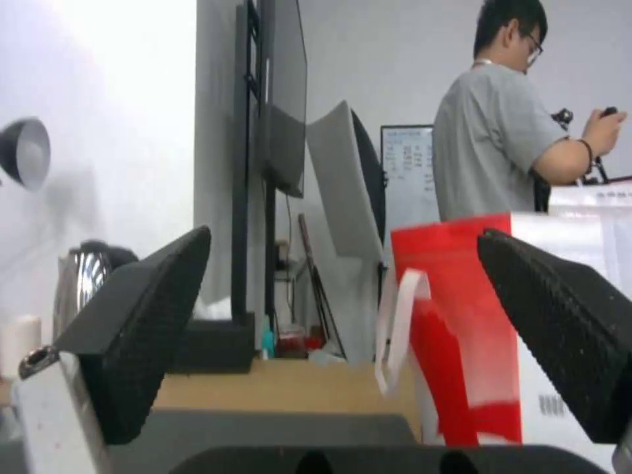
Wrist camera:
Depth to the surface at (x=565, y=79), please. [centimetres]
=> 273.7cm.
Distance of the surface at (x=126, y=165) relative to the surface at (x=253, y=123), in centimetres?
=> 40.5cm.
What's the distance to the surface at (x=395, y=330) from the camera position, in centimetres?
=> 37.7cm.
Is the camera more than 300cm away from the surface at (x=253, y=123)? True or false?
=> False.
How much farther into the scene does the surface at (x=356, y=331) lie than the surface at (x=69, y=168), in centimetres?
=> 211.4cm.
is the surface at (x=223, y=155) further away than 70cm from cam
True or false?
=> True.
